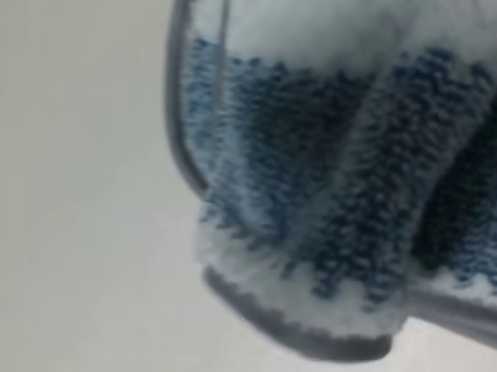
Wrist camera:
Operator: The towel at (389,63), relative to the gripper: left side or right side?
Robot: Right
Operator: sideways offset the thin grey stitched hem at (315,345) vs gripper
Robot: Right by 0.6 in
Operator: How far above or below the gripper's pointing line is the thin grey stitched hem at (315,345) in the wrist camera image?
Robot: Down by 0.5 in
Operator: By how much should the gripper move forward to bring its tips level with the thin grey stitched hem at (315,345)?
Robot: About 0.5 in
Operator: What's the approach distance from the fingertips to the towel?
Robot: About 1.7 in
